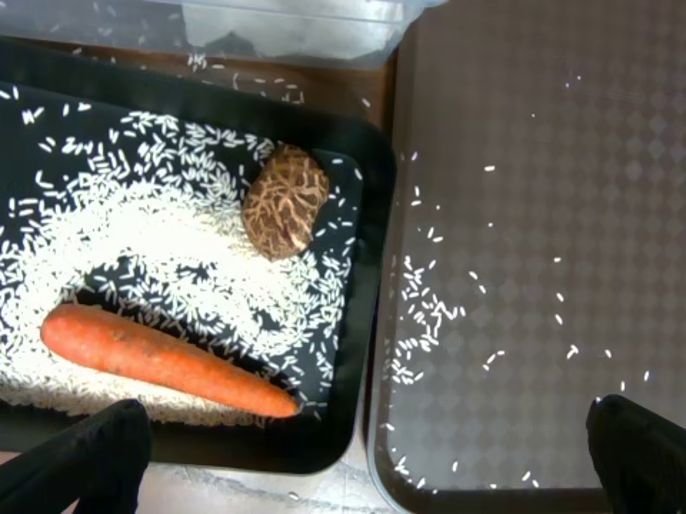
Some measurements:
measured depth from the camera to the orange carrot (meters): 0.228
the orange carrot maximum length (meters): 0.126
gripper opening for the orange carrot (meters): 0.024
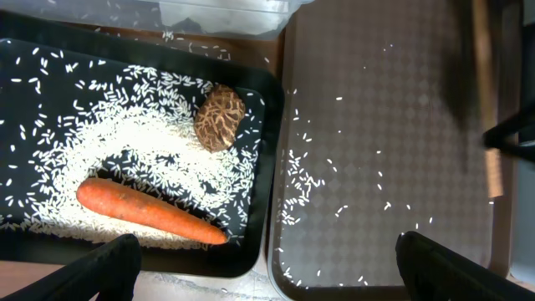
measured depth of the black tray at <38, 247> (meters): 0.229
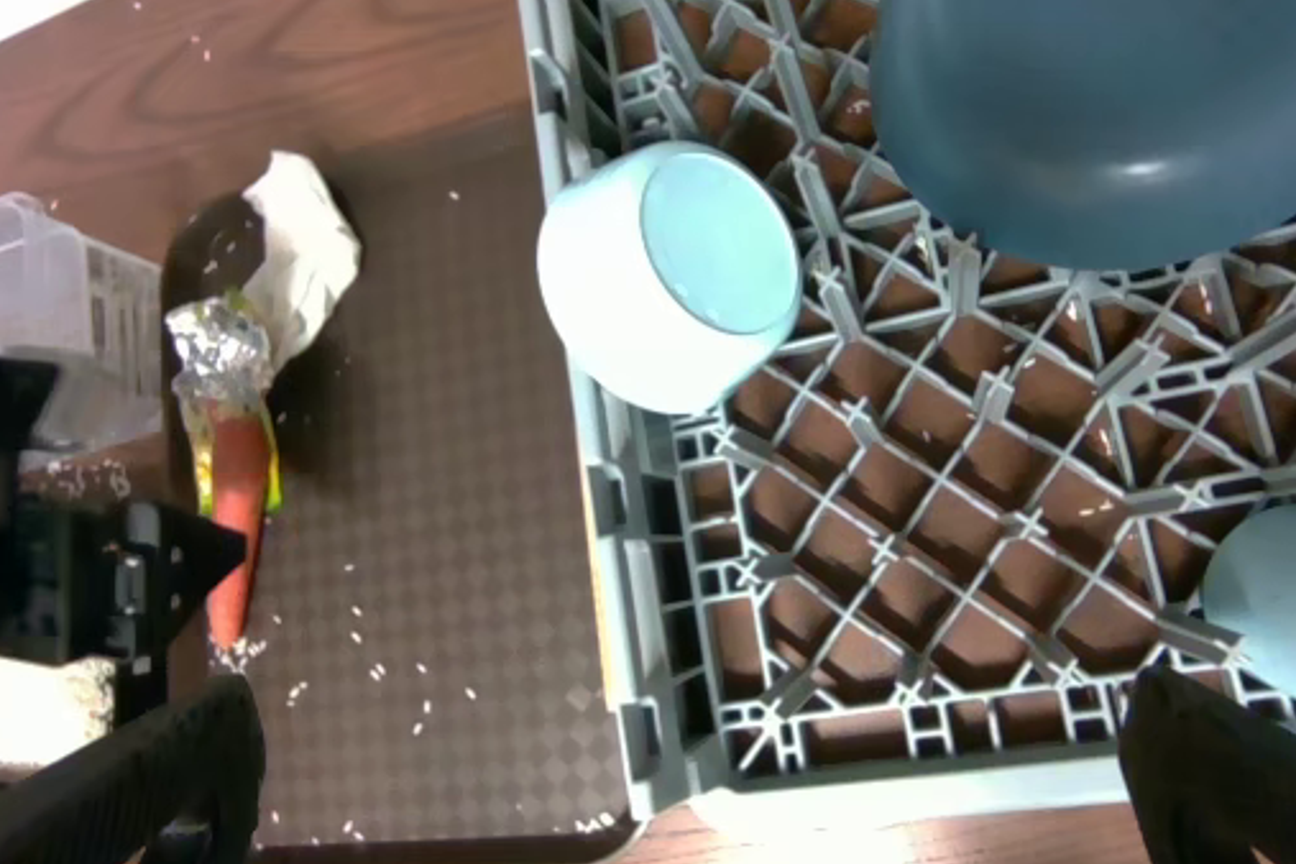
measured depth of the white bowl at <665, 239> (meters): 0.326
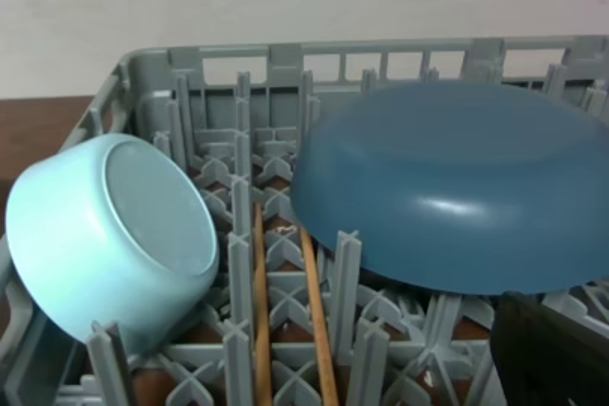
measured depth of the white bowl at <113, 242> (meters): 0.216
